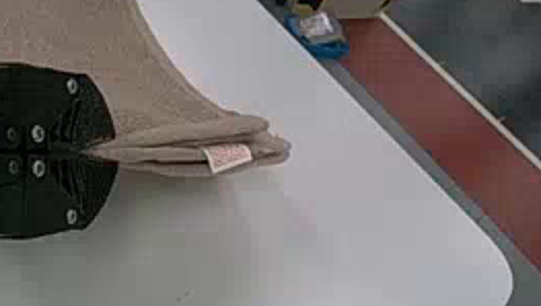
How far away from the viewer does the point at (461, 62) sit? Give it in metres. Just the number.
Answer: 3.13
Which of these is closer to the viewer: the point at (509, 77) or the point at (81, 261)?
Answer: point at (81, 261)
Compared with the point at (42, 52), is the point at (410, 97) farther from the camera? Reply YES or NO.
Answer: YES.
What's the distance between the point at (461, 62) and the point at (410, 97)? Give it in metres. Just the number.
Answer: 1.02
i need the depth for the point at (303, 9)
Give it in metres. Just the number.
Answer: 2.40
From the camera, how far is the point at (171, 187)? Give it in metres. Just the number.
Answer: 0.28
